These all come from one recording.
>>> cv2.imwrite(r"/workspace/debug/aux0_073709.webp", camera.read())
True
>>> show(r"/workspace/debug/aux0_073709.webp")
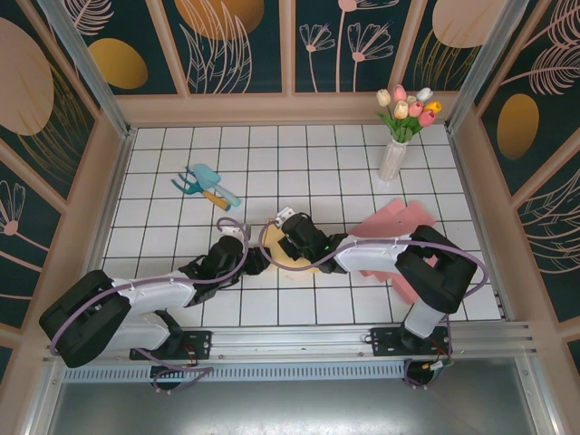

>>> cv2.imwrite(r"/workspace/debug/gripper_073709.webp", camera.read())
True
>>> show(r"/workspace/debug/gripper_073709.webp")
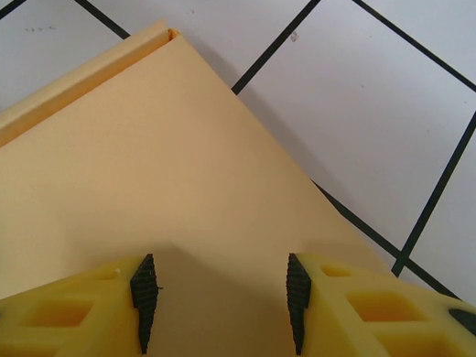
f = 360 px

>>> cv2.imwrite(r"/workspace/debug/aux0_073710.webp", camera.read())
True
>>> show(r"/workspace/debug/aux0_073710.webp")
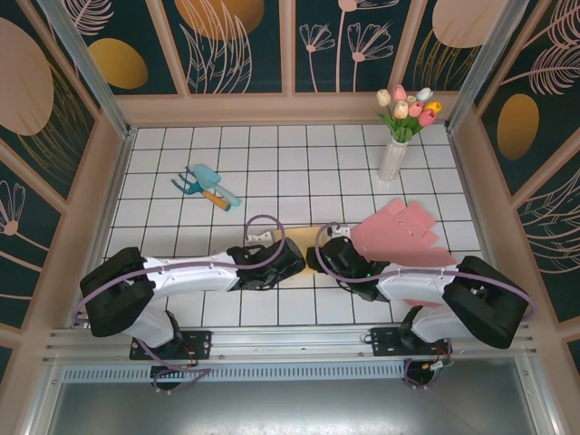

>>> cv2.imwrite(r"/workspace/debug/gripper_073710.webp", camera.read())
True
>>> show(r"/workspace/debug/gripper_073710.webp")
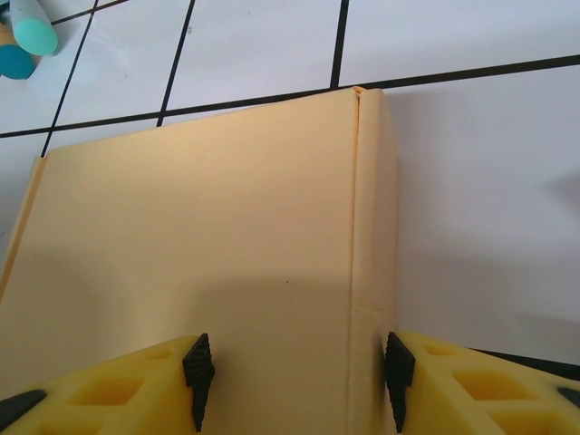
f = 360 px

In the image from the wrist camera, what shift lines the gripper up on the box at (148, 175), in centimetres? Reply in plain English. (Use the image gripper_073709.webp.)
In the plane at right angles to the fingers, the tool must move to align with the box at (148, 175) by 2.0cm to the left and 1.7cm up.
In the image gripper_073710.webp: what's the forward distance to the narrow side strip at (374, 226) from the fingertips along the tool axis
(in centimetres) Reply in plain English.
The narrow side strip at (374, 226) lies ahead of the gripper tips, along the gripper axis, by 1.9cm.
